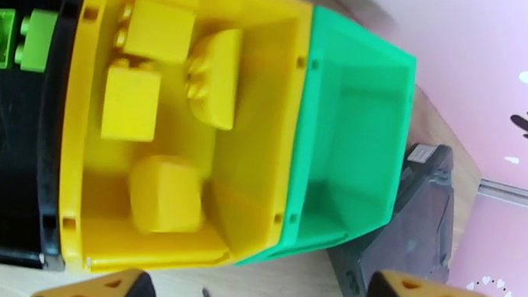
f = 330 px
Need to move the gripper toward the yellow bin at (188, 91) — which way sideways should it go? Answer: left
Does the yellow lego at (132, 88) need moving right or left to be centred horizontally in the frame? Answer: right
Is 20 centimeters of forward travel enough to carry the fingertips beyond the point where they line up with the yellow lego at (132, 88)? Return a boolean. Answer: true
